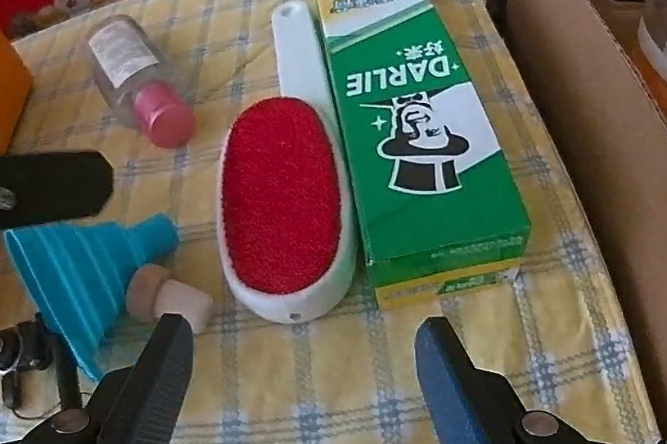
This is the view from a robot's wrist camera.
- Without touching the camera, which way should the pink cap at x=166, y=120 be moved sideways so that it's centred horizontally in the frame?
Options: left | right
- right
- Does the width of the pink cap at x=166, y=120 exceed 5 cm?
Options: No | Yes
- No
